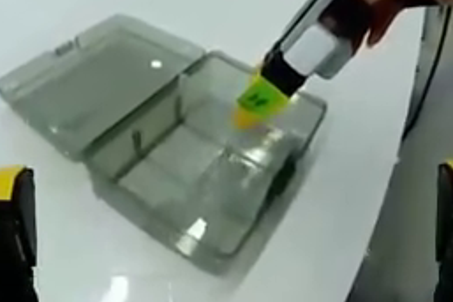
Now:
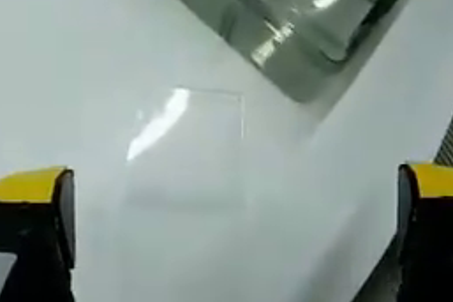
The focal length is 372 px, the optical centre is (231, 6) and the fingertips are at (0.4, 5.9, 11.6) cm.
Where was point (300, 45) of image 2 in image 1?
[204, 244]
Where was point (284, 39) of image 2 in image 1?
[197, 233]
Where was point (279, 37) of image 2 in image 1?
[192, 232]
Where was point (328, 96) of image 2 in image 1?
[241, 266]
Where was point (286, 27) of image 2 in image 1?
[197, 222]
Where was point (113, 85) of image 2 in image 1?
[69, 277]
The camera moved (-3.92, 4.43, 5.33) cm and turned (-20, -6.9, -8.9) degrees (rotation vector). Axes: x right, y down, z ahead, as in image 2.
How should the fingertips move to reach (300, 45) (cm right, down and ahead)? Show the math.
Match in image 1: (204, 244)
Lens distortion: too large to triangulate
Depth ~ 15.5 cm
Right of the camera = (x - centre x) * depth / focal length = (300 - 231) * 15.5 / 372 = 2.9 cm
Down from the camera = (y - centre y) * depth / focal length = (45 - 6) * 15.5 / 372 = 1.6 cm
From the fingertips = (right, down, depth) - fingertips = (2.9, 1.6, 15.5) - (0.4, 5.9, 11.6) = (2.5, -4.3, 3.9) cm
Between the fingers? no
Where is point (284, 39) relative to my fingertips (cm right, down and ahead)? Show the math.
Match in image 1: (197, 233)
Lens distortion: too large to triangulate
Depth ~ 15.9 cm
Right of the camera = (x - centre x) * depth / focal length = (284 - 231) * 15.9 / 372 = 2.3 cm
Down from the camera = (y - centre y) * depth / focal length = (39 - 6) * 15.9 / 372 = 1.4 cm
From the fingertips = (right, down, depth) - fingertips = (2.3, 1.4, 15.9) - (0.4, 5.9, 11.6) = (1.9, -4.5, 4.3) cm
Between the fingers? no
